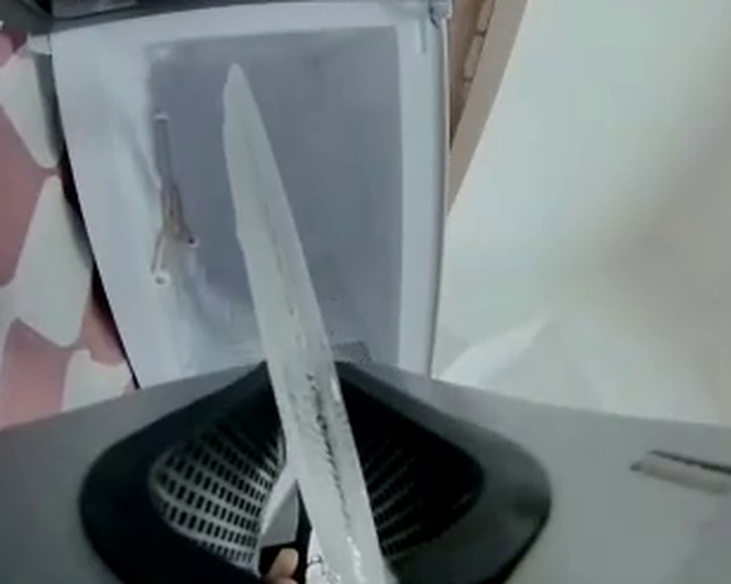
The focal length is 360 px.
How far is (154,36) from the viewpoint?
5.57 inches

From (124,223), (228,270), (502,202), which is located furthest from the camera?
(502,202)

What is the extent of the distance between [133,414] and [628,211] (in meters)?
1.84

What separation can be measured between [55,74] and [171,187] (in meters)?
0.18

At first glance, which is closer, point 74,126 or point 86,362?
point 74,126

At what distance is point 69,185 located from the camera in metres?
0.18

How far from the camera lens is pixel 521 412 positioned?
0.09 m

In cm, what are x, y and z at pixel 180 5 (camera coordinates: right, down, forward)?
(-9.0, -14.1, 12.5)

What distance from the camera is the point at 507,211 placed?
3.646 feet

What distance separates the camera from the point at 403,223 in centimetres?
24.8

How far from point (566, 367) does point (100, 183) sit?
6.204ft

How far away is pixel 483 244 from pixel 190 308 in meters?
1.07

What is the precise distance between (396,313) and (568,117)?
2.908 feet

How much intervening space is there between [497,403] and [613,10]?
0.97 meters

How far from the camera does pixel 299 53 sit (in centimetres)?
33.2

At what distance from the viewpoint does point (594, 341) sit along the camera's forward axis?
1.73 meters

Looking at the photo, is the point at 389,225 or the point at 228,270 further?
the point at 228,270

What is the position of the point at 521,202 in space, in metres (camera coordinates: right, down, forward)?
(0.501, -0.264, 1.090)

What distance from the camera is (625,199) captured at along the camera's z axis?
1.32 metres

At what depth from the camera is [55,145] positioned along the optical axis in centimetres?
15.8

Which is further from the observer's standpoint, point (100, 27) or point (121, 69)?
point (121, 69)

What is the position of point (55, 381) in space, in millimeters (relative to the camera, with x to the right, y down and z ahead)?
(-175, 64, 167)

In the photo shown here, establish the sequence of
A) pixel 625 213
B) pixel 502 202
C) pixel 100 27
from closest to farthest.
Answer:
pixel 100 27, pixel 502 202, pixel 625 213
